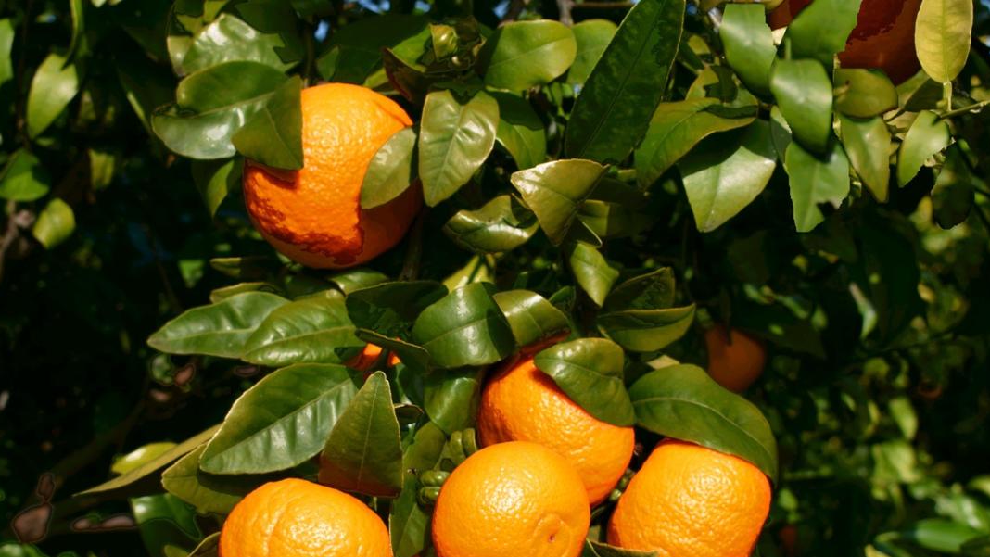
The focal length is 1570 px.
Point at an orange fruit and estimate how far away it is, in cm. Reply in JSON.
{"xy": [331, 183], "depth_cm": 61.4}
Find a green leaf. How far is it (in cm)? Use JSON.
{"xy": [280, 420], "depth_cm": 59.7}
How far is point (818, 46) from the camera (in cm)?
57.8
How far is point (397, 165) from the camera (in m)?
0.607
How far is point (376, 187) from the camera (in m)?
0.603
